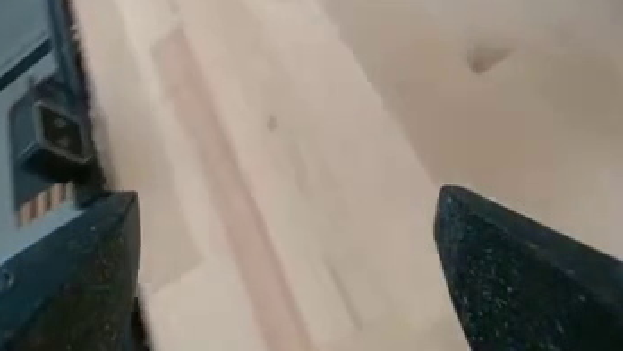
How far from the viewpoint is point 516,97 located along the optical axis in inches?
12.15

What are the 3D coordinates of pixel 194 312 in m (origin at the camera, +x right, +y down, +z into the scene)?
(-0.072, 0.083, 0.358)

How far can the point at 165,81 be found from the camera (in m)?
0.436

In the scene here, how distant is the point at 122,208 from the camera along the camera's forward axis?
9.2 centimetres

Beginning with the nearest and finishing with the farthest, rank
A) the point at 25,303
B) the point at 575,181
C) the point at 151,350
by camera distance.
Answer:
1. the point at 25,303
2. the point at 575,181
3. the point at 151,350

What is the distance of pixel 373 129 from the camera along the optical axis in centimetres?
34.0

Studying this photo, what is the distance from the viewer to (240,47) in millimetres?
411

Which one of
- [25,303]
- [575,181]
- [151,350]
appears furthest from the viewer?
[151,350]

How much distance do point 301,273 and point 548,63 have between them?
17.0 centimetres

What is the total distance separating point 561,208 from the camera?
284 mm

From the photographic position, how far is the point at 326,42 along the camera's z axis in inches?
14.80

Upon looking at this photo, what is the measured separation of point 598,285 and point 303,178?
0.280m

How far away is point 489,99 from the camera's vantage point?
0.315 meters

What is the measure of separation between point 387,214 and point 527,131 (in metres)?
0.081

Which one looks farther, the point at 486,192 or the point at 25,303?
the point at 486,192

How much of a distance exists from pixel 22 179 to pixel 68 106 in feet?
0.224

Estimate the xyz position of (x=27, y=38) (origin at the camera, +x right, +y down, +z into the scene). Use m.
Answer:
(-1.011, -0.484, 1.930)

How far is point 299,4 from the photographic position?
1.303 ft

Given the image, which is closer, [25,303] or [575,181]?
[25,303]

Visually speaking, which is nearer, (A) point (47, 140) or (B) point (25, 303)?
(B) point (25, 303)

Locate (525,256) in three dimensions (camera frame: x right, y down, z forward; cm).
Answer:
(2.9, 1.1, 8.5)

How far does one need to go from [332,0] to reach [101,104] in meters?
0.213

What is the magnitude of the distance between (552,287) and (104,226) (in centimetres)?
6.1
